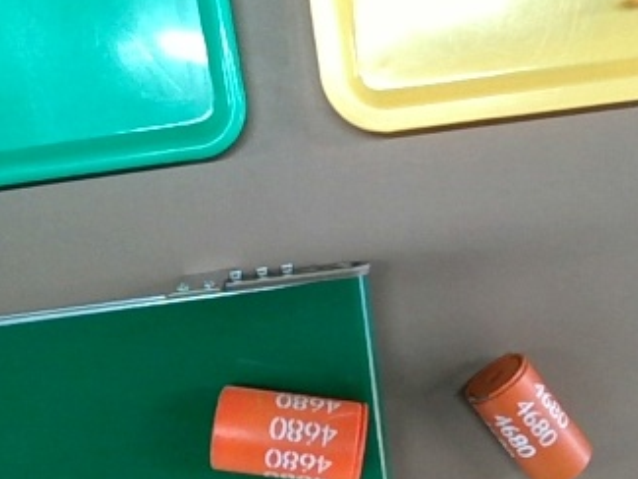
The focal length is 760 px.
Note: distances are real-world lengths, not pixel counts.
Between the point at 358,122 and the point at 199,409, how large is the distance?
19.1 cm

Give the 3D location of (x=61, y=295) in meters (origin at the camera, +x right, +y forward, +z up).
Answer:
(-0.168, 0.501, -0.037)

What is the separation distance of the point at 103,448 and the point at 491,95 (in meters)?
0.309

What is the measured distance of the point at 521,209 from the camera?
484 millimetres

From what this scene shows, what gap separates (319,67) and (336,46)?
0.094 feet

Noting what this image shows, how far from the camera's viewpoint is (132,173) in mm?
488

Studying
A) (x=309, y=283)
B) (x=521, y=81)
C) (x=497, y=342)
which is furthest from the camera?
(x=497, y=342)

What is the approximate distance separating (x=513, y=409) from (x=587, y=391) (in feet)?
0.243

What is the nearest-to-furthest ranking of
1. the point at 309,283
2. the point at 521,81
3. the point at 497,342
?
the point at 309,283
the point at 521,81
the point at 497,342

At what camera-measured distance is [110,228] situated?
1.620 feet

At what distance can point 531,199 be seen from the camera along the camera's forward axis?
48.3cm

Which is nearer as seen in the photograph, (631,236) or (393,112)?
(393,112)

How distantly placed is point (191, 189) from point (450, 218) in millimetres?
166

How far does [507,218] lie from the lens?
0.485 meters

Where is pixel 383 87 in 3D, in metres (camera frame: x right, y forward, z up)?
(0.040, 0.472, 0.092)

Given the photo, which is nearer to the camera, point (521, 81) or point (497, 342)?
point (521, 81)

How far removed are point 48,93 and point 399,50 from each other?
21.7cm

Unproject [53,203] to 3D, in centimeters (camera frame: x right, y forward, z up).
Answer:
(-16.8, 49.2, 2.2)

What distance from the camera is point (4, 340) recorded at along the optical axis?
0.432 m

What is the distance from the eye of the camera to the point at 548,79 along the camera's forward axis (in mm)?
461

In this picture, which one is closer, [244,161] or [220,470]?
[220,470]

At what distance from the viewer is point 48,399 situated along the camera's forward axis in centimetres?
43.7

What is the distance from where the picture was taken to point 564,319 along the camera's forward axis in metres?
0.494
